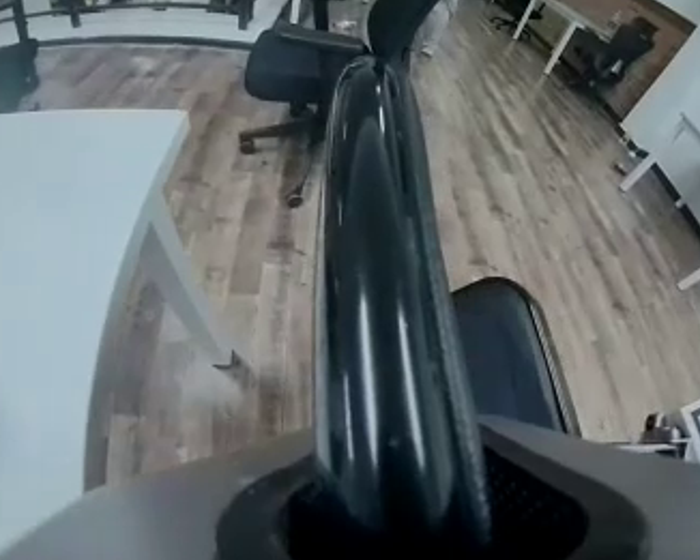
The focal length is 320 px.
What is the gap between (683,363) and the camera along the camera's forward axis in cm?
121.3

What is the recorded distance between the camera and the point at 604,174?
6.781 feet

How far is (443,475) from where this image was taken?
73mm

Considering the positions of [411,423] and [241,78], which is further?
[241,78]

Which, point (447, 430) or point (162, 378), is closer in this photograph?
point (447, 430)

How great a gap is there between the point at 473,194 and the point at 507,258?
0.421 metres

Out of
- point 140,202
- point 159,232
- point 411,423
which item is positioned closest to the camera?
point 411,423

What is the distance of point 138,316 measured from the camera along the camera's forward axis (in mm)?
1031

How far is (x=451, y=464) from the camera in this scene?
73 mm

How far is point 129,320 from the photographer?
3.349 feet

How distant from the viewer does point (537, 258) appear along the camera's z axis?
4.654 feet

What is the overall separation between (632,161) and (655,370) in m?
2.464

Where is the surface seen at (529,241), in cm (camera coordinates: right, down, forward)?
(90.5, -19.2, 147.4)

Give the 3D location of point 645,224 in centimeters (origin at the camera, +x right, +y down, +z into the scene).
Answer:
(224.8, -41.2, 183.4)

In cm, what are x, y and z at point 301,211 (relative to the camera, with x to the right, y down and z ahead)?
(-20.4, -28.2, 134.1)

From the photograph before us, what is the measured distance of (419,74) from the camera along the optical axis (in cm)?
226.6

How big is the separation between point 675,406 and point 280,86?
2.268 m

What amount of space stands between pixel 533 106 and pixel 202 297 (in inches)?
122.61

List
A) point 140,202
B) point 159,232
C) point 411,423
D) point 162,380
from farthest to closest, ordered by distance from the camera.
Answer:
point 162,380 → point 159,232 → point 140,202 → point 411,423

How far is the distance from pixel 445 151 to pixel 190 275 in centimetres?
159.3

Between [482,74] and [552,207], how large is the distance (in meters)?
1.787

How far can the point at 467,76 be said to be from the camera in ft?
8.068

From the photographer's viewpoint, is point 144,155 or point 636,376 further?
point 636,376
